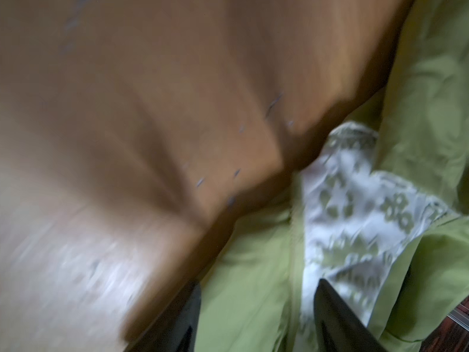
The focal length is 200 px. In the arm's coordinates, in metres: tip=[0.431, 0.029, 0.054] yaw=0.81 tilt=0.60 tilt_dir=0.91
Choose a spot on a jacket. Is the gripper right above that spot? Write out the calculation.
Jacket: at (438, 90)
Where the gripper would land: (230, 262)
Gap right in the image ~ 0.136 m
Gap up in the image ~ 0.083 m
Image right, in the arm's axes = (cos(yaw), sin(yaw)) = (cos(0.81), sin(0.81)) = (0.689, 0.724)
Image up, in the arm's axes = (-sin(yaw), cos(yaw)) = (-0.724, 0.689)
Move = gap right * image right + gap up * image up = 0.136 * (0.689, 0.724) + 0.083 * (-0.724, 0.689) = (0.034, 0.156) m
Goal = tip + move = (0.431, 0.029) + (0.034, 0.156) = (0.465, 0.185) m
Distance to move = sqrt(0.034**2 + 0.156**2) = 0.160 m
Lined up (within 0.02 m)? 0.160 >= 0.02, so no
